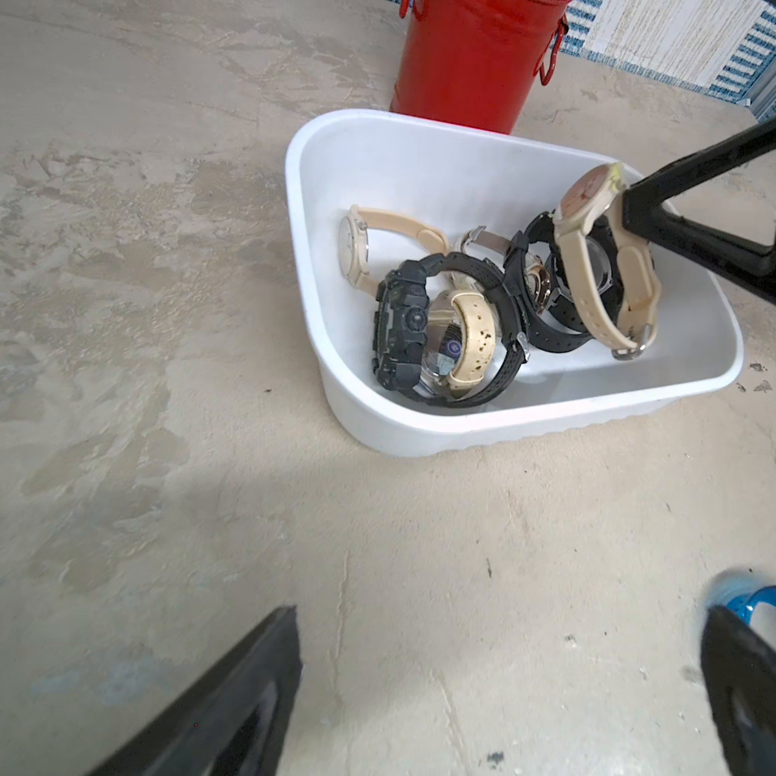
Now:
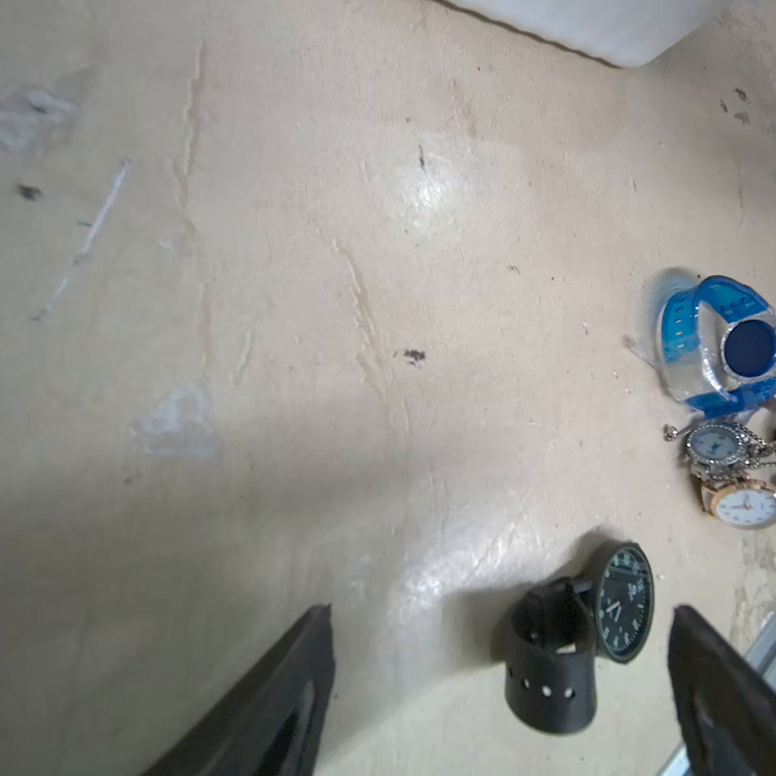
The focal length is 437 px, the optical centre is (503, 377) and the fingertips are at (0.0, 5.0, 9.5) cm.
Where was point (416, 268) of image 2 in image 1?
[491, 671]
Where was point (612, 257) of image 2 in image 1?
[659, 588]
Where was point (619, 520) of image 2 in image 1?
out of view
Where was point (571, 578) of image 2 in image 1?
out of view
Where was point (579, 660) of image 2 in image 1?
out of view
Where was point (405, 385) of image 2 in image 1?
out of view
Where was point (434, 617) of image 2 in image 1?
out of view
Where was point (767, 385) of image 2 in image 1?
out of view
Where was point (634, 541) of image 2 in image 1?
out of view
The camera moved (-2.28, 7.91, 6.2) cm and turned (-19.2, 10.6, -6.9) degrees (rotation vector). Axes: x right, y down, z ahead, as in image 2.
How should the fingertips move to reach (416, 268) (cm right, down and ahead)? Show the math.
Same point in image 1: (491, 671)
Lens distortion: small, but non-square pixels can throw off triangulation
Depth by eye: about 14.2 cm
Right of the camera: about -2.8 cm
Down from the camera: about -3.3 cm
Offset = (right, down, depth) - fingertips = (-2.8, -3.3, 14.2) - (0.0, 5.0, 9.5) = (-2.8, -8.3, 4.7) cm
Between the fingers? no
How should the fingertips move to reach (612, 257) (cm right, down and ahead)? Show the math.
Same point in image 1: (659, 588)
Lens distortion: small, but non-square pixels can throw off triangulation
Depth by eye: about 20.1 cm
Right of the camera: about 5.0 cm
Down from the camera: about -5.2 cm
Offset = (right, down, depth) - fingertips = (5.0, -5.2, 20.1) - (0.0, 5.0, 9.5) = (5.0, -10.2, 10.6) cm
Between the fingers? no
